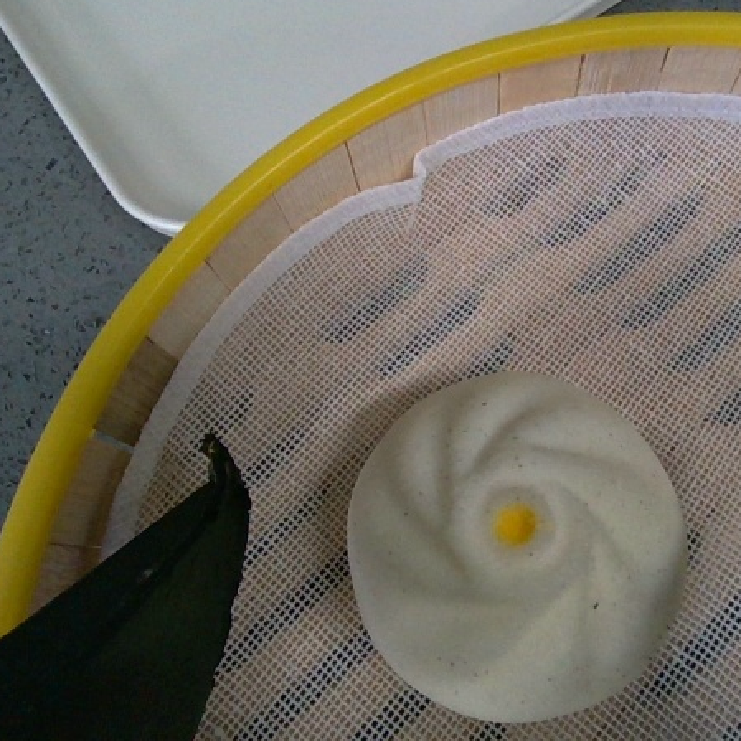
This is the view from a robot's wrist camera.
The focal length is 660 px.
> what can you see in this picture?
a pale swirled bun with a yellow dot, a round wooden basket with a yellow rim and a mesh liner, a white tray, and a dark gripper finger on a speckled grey surface.
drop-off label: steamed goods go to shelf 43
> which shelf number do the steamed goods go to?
they go to shelf 43.
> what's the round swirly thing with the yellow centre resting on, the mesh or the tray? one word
mesh
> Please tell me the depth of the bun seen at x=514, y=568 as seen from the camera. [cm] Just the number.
9.3
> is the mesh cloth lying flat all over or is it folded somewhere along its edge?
folded at the edge
